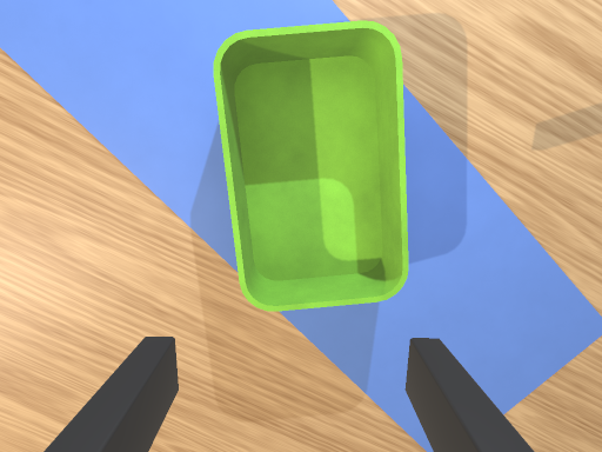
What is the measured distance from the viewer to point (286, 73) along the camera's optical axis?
0.30m

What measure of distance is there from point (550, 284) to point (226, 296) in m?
0.33

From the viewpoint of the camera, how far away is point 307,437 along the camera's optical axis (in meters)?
0.37

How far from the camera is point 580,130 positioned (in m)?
0.32

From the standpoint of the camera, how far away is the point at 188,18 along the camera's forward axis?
29.0 cm

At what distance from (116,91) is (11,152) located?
0.375 feet

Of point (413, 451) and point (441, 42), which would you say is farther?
point (413, 451)

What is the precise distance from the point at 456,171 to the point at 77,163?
355 mm

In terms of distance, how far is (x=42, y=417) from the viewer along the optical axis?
354 millimetres

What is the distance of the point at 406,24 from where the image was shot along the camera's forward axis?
296mm

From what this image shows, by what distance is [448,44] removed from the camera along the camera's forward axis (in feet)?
0.98

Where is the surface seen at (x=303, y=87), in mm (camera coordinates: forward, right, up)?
(299, 3, 123)

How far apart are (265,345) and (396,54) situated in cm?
28.8

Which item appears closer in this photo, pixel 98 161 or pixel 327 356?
pixel 98 161

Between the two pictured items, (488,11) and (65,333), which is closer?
(488,11)

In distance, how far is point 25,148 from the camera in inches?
12.06

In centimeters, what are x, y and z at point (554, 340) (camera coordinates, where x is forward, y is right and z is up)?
(35.3, 26.6, -12.1)
